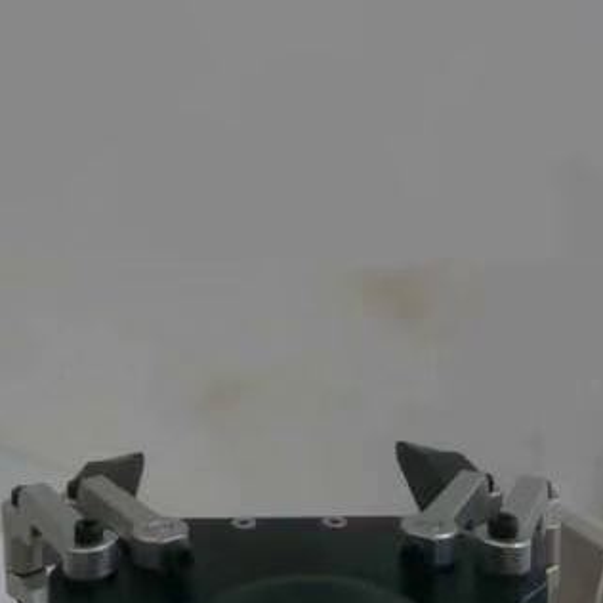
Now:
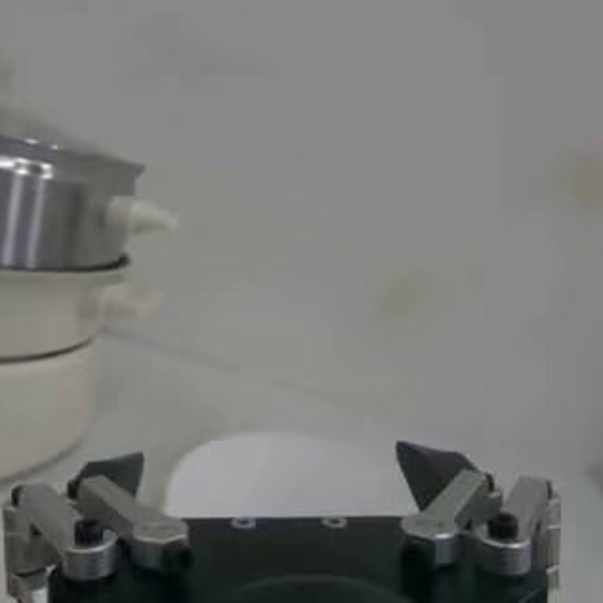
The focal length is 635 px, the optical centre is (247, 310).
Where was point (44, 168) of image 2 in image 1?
out of view
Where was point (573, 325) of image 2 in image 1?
[388, 434]
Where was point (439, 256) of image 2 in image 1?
[266, 355]
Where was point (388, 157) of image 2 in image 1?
[222, 250]
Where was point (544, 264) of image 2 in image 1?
[364, 371]
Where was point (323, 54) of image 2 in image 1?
[168, 142]
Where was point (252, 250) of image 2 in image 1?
[74, 330]
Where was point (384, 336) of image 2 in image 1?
[205, 433]
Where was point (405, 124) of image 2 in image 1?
[241, 221]
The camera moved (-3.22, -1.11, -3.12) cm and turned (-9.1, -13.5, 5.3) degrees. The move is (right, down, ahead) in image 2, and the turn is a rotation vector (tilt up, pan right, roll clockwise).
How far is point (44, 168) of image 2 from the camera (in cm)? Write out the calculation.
Same point in image 1: out of view, so can't triangulate
Depth ≈ 37.0 cm
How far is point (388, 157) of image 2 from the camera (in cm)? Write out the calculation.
Same point in image 1: (222, 250)
Lens distortion: small
With the camera's turn undone = (222, 250) rotated by (9.1, 13.5, -5.3) degrees = (364, 139)
Shift in x = 364 − 388 = -24 px
Pixels from centre = 364 − 247 = 117 px
Depth = (focal length × move right − pixels from centre × move ahead) ÷ shift = (635 × (-3.22) − 117 × (-3.12)) ÷ (-24) = (-2044.7 − (-365.04)) ÷ (-24) = -1679.66 ÷ (-24) = 70.0 cm
